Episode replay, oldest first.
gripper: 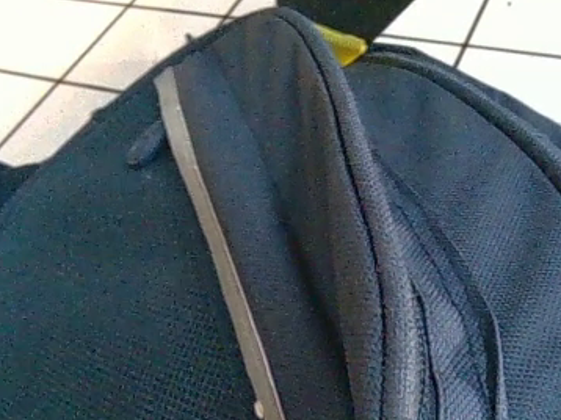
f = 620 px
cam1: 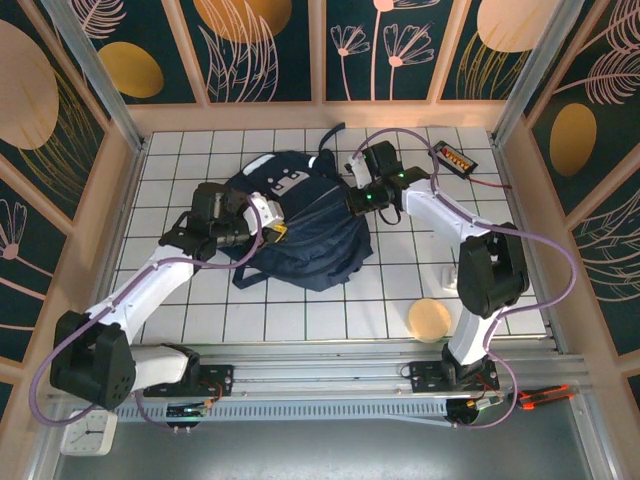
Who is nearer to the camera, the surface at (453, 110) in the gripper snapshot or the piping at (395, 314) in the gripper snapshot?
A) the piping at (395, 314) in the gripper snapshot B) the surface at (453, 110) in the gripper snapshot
A
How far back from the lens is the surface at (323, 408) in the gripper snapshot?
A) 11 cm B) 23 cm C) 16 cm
A
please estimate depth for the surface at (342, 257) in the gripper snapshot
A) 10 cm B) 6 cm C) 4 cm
A
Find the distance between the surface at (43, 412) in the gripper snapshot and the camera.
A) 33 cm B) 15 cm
B
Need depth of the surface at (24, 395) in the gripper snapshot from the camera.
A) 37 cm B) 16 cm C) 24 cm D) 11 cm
B
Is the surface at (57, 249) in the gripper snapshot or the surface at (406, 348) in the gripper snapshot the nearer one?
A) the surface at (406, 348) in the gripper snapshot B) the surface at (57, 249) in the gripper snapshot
A
